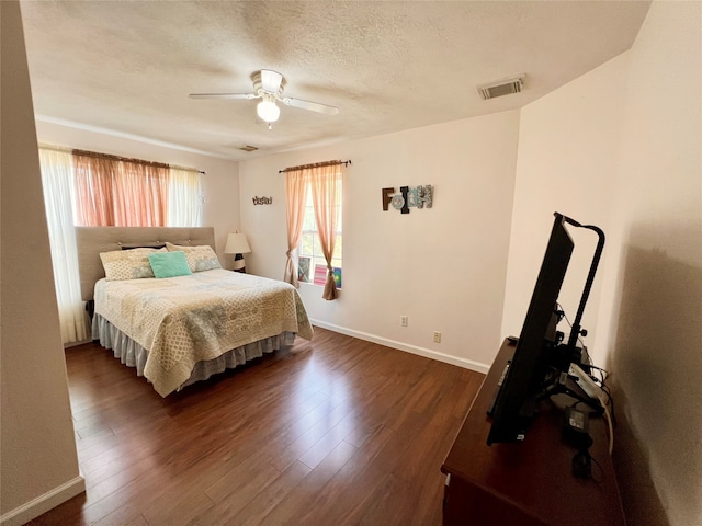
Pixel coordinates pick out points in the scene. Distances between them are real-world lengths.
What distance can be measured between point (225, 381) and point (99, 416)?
84 cm

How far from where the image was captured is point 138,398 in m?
2.21

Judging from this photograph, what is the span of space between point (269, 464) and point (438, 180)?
8.70 feet

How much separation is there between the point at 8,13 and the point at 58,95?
4.94 ft

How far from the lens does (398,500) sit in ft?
4.75

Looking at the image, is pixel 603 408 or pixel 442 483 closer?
pixel 603 408

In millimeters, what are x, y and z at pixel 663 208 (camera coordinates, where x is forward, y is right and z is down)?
(944, 1050, -183)

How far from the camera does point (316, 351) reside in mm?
3148

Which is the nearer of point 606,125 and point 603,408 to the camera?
point 603,408

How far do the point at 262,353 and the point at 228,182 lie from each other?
2.91 metres

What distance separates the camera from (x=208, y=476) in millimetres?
1559

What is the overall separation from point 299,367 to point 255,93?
238cm

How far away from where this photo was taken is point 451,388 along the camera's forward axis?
8.00ft

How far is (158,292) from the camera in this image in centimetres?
257

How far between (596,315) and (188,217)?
15.0ft

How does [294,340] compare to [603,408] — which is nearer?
[603,408]

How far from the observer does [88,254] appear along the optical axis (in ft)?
10.1

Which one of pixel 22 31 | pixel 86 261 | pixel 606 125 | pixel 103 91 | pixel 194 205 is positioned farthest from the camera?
pixel 194 205

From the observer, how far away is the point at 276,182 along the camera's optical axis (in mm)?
4105

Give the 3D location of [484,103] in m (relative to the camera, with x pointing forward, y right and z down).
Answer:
(2.24, 1.06, -1.27)

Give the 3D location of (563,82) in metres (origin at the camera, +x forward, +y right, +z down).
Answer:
(1.88, 1.42, -1.21)

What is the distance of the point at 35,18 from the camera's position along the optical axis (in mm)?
1354

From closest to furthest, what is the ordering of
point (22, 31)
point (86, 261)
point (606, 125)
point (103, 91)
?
point (22, 31) → point (606, 125) → point (103, 91) → point (86, 261)
